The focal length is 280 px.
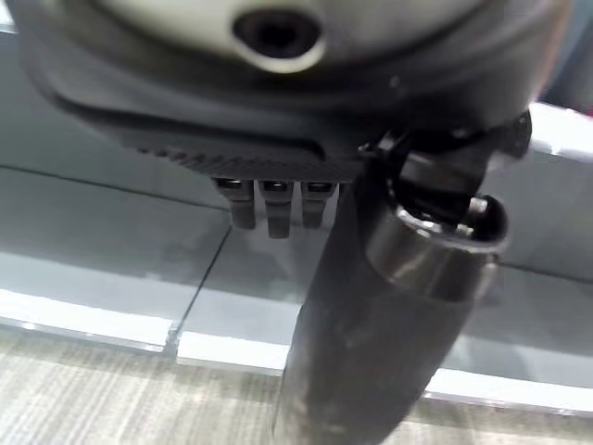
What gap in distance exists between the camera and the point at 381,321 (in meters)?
0.061

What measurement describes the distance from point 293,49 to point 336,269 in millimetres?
44

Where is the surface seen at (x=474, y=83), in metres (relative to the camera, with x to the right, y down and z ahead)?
(0.027, -0.025, 0.046)

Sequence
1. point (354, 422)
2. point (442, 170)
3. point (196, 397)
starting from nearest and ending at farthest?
point (442, 170) → point (354, 422) → point (196, 397)

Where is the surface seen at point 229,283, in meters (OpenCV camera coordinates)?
(-0.121, 0.074, 0.423)

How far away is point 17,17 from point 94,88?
0.013 meters

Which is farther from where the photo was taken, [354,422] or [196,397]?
[196,397]

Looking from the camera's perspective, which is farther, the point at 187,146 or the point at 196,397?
the point at 196,397

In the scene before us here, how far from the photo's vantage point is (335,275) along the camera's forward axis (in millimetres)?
66

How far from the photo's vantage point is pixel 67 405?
0.399m

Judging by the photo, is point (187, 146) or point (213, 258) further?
point (213, 258)

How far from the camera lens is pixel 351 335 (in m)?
0.065

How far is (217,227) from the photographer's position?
497 millimetres

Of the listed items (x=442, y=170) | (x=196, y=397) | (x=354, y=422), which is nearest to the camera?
(x=442, y=170)

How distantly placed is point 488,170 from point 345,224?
31 millimetres

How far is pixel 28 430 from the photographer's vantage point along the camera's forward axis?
37.0cm

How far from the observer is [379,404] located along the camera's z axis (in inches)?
2.83

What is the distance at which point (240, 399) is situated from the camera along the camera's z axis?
0.442 m

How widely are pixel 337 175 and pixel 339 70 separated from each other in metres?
0.032

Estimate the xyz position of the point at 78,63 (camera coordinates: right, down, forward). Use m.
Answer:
(-0.037, -0.027, 0.044)

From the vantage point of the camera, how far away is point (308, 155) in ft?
0.205

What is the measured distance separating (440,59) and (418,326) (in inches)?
1.95

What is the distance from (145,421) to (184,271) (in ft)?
0.719
